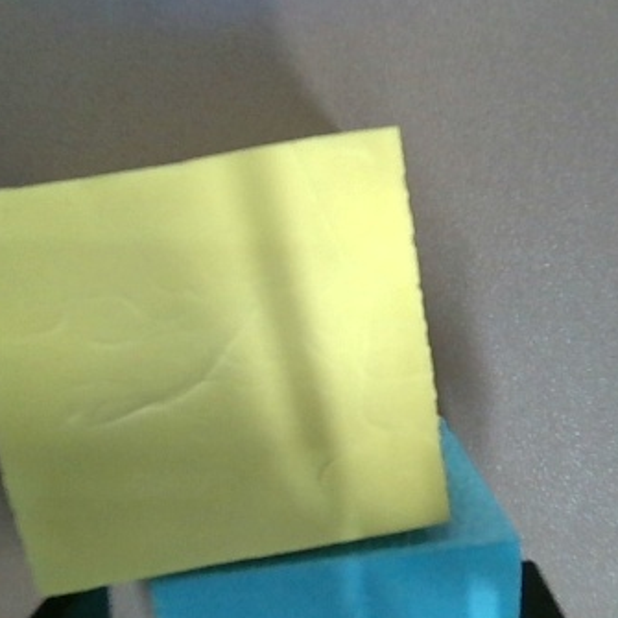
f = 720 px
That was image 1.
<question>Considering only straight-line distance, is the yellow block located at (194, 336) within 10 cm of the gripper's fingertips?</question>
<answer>Yes</answer>
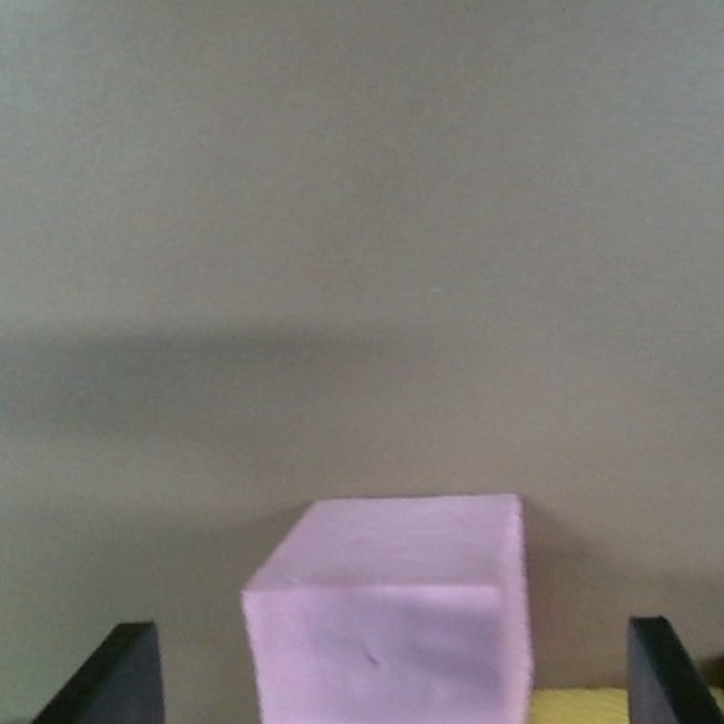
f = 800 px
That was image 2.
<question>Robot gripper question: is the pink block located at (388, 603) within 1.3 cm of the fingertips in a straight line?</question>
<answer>No</answer>
